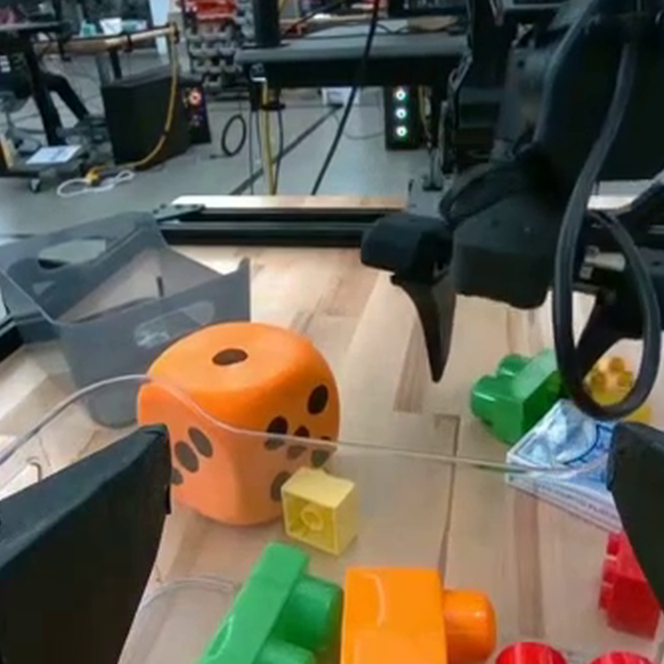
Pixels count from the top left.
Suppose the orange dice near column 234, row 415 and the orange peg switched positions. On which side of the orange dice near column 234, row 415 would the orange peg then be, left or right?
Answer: left
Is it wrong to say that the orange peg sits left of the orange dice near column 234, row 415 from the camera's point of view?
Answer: yes
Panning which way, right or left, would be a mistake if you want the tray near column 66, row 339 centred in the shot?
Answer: right
